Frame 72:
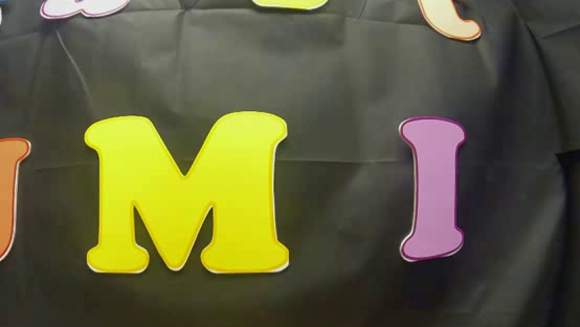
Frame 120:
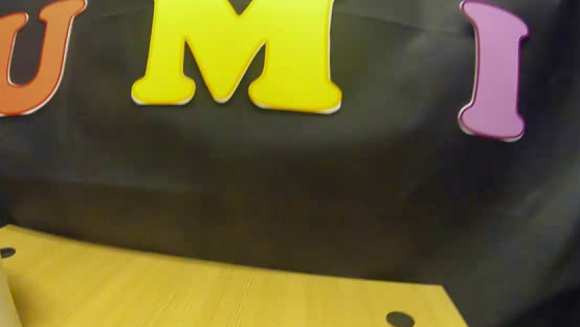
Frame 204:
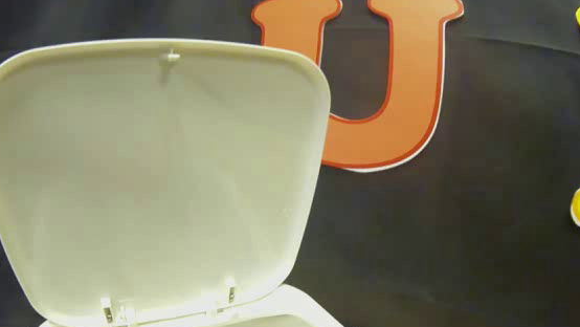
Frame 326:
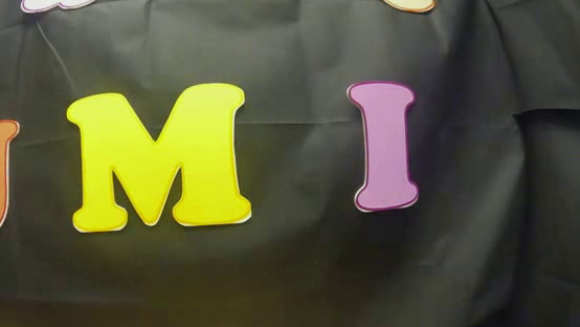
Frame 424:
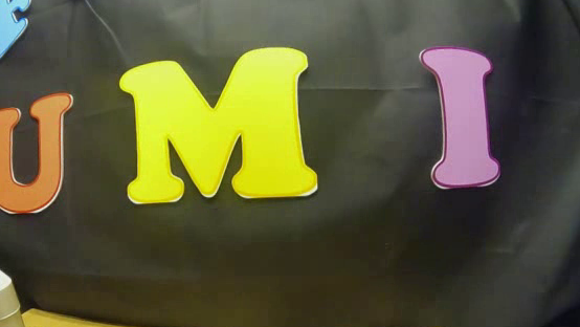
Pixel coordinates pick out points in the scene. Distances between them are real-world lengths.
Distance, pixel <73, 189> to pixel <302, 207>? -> 0.485m
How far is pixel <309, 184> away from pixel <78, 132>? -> 0.494m
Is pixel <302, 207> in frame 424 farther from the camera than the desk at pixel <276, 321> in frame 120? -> yes
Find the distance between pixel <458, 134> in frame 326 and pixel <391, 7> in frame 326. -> 0.399m
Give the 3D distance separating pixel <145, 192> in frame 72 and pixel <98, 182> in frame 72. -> 0.094m
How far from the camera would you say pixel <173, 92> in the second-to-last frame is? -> 0.642m
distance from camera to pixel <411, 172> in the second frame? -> 0.587m
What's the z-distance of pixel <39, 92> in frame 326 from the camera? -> 0.579m
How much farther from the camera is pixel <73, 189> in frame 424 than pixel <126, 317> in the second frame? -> 0.182m
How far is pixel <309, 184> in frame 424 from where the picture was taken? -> 0.601m
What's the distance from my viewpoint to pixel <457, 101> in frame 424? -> 0.590m
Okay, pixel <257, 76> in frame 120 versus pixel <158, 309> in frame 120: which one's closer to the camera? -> pixel <158, 309> in frame 120
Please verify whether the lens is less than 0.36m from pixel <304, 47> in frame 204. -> no
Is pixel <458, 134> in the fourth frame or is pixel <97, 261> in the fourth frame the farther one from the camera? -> pixel <458, 134> in the fourth frame
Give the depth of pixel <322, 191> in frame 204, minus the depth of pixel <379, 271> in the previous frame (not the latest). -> -0.223m
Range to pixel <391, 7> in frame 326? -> 0.774m
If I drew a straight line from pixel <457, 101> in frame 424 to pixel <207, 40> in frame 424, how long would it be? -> 0.498m
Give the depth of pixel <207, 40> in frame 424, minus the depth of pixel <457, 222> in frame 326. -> -0.121m
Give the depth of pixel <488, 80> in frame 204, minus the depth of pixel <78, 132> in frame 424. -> -0.277m
